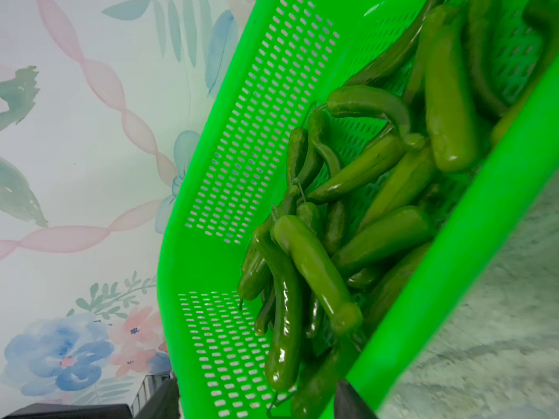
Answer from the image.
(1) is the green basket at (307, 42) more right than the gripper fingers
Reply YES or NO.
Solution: YES
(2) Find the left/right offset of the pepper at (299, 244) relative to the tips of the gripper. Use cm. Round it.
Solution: 2 cm to the right
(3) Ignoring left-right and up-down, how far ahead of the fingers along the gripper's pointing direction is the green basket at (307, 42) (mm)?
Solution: about 265 mm
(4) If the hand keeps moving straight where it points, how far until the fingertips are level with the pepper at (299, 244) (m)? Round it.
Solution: about 0.09 m
